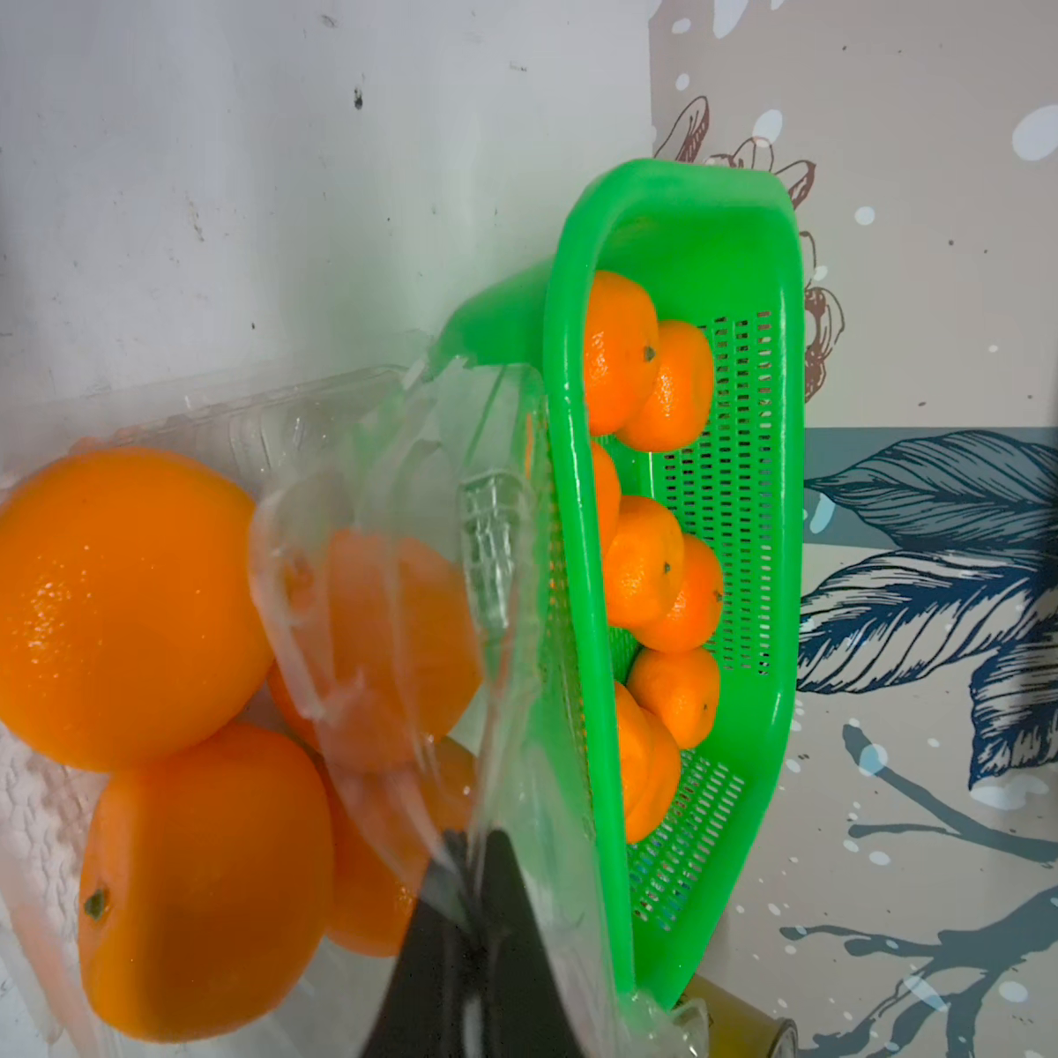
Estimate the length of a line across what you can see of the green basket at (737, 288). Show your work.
Real size ≈ 30.0 cm
Edge pixels: (614, 975), (621, 166)
Size in pixels = √((621 − 614)² + (975 − 166)²) = 809 px
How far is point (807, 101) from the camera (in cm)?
37.9
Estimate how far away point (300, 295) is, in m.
0.219
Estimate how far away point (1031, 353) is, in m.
0.350
